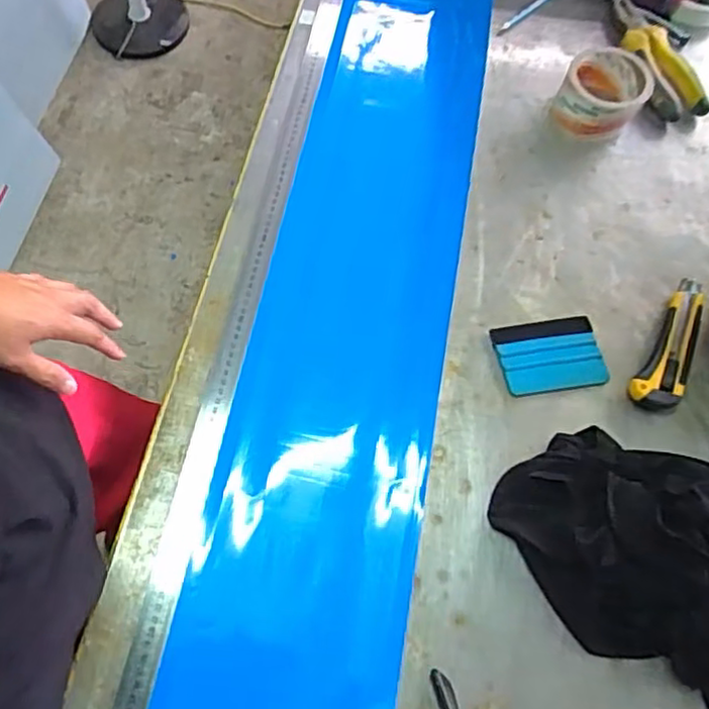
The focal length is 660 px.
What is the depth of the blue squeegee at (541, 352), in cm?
63.8
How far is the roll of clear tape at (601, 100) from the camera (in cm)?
73.8
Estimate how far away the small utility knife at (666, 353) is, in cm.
63.1
